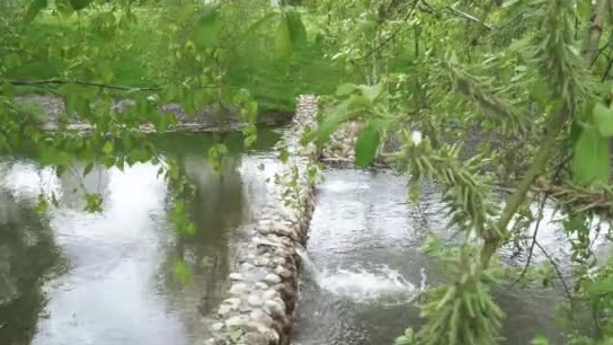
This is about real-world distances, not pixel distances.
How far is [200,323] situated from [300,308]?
1.50 meters

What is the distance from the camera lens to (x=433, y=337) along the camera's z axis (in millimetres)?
678

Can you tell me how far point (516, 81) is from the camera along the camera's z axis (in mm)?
978

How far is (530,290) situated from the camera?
8676 mm

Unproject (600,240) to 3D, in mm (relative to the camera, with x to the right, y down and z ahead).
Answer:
(4669, 1085, 10287)

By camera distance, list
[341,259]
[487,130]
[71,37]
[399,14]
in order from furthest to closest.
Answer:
[341,259] > [71,37] > [399,14] > [487,130]

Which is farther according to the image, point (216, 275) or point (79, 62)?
point (216, 275)

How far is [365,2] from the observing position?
3.89 m

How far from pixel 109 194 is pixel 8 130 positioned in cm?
1040

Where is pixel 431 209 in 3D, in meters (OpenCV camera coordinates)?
(2.29, 0.67, 11.98)

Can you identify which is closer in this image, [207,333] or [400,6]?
[400,6]

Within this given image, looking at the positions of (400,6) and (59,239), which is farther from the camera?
(59,239)

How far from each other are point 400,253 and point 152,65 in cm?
1212

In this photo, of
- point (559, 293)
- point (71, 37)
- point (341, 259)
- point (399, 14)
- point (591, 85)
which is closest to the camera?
point (591, 85)

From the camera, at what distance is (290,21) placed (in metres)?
1.18

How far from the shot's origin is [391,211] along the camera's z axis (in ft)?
40.6

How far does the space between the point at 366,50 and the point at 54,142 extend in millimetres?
1742

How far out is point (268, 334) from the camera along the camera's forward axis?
680 cm

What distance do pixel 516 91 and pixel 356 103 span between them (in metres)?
0.46

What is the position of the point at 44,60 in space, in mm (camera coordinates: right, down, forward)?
(-1540, -659, 3880)

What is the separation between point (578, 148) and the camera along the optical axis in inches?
30.5

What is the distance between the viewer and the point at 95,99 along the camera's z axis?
335cm

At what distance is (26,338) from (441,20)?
19.1ft
